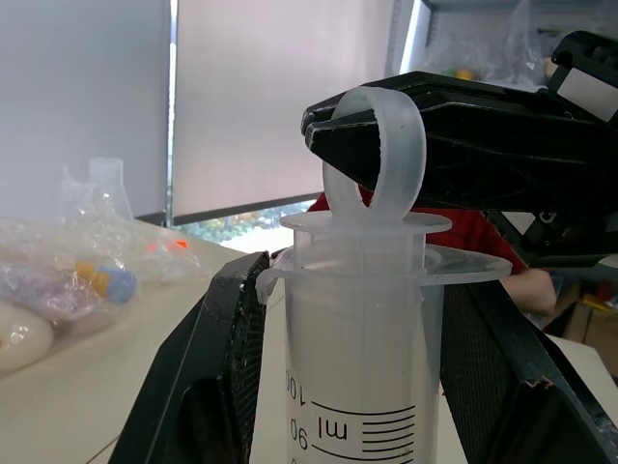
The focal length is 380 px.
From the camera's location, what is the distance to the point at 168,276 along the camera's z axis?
0.458m

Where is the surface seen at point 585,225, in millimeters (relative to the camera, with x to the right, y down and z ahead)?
(77, -2, 104)

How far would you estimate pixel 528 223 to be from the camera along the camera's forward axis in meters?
0.114

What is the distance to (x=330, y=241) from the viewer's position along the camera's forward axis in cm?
7.8

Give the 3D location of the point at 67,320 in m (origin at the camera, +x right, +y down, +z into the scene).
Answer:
(-0.206, 0.074, 0.319)

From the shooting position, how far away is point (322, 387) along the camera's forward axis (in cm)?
8.2

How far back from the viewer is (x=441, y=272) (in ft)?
0.249

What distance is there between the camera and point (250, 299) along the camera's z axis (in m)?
0.085

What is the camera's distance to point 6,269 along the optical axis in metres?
0.320

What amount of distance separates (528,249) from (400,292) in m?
0.062

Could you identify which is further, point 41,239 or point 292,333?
point 41,239

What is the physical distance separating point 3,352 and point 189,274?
0.723 feet

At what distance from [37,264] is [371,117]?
0.369 m

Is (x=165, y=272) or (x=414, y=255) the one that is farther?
(x=165, y=272)

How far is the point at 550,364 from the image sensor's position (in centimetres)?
6.1

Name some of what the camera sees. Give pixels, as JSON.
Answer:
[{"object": "plunger ring", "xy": [375, 146]}]

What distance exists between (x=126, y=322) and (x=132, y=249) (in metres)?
0.087
